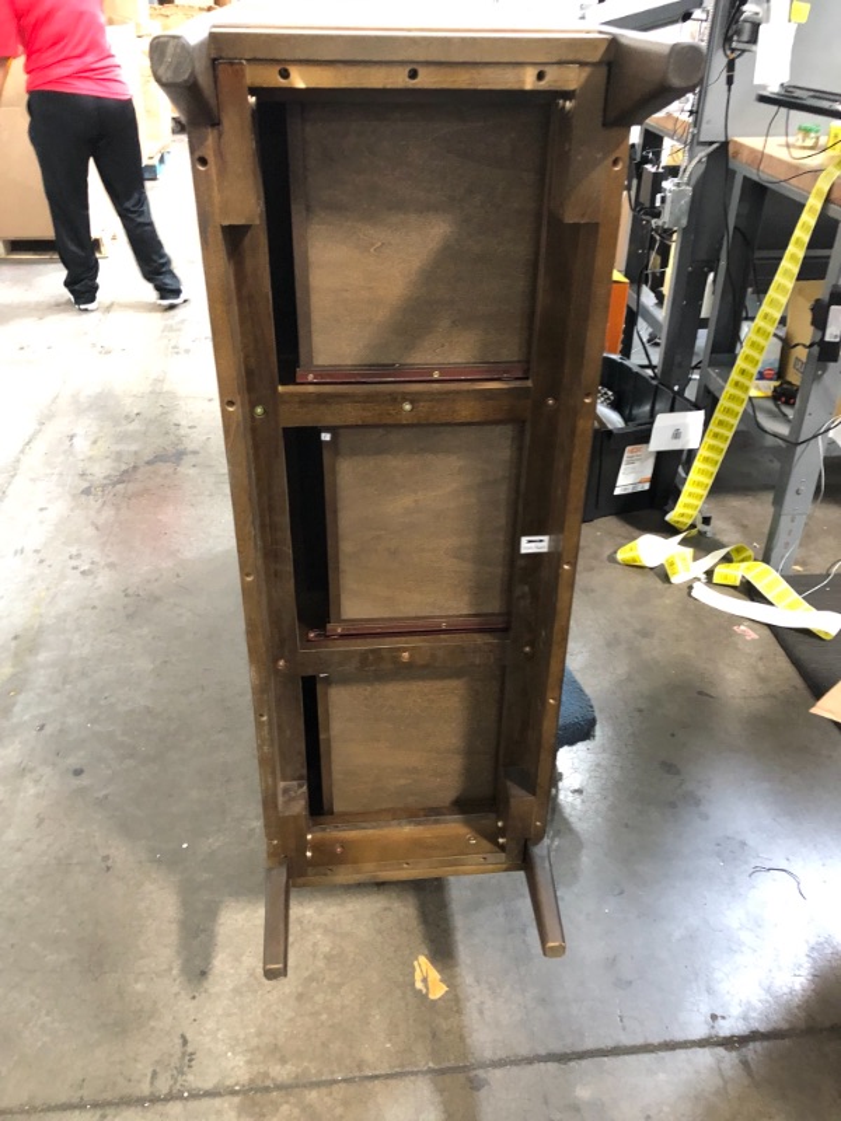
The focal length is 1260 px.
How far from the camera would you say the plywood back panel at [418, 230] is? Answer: 1.85 m
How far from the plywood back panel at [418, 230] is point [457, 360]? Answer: 0.20 m
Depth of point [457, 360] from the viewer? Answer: 1.93 m
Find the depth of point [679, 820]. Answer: 2.53 m
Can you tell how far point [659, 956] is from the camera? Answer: 2.29 m
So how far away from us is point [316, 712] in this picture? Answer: 2.22 m
